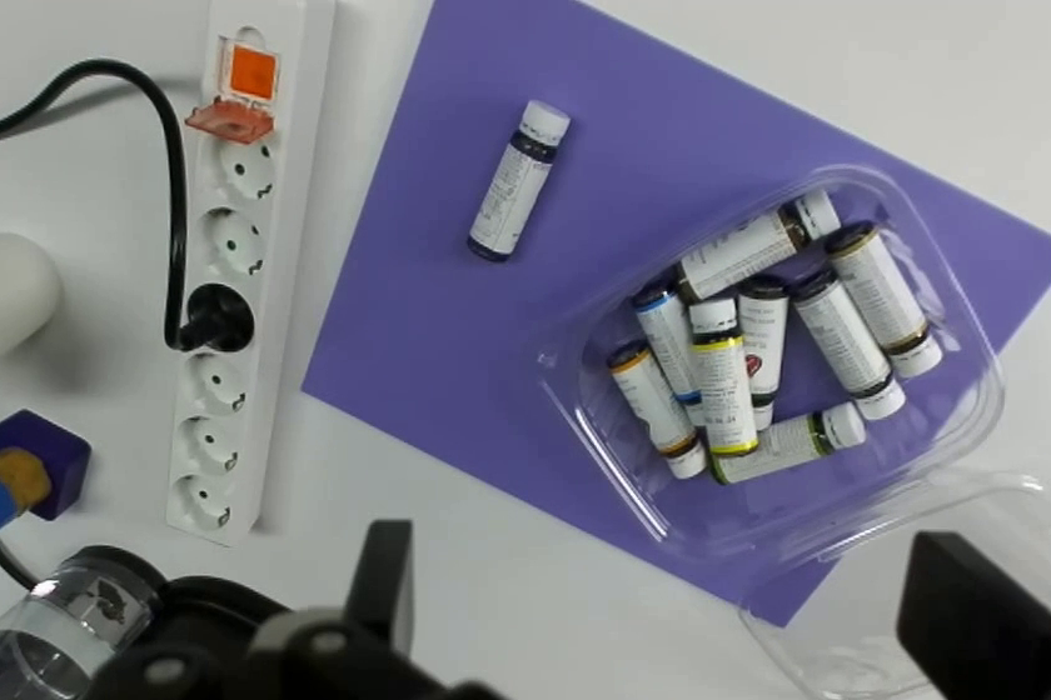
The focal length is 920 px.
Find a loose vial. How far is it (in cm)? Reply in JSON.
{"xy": [512, 188], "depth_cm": 45.9}
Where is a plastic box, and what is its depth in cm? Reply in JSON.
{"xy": [644, 508], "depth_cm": 54.6}
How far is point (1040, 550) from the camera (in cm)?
50.8
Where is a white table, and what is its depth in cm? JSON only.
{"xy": [551, 601], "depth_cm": 59.8}
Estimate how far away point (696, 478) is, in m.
0.530
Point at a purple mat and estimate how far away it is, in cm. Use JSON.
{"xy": [408, 275], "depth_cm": 51.5}
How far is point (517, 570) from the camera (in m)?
0.592
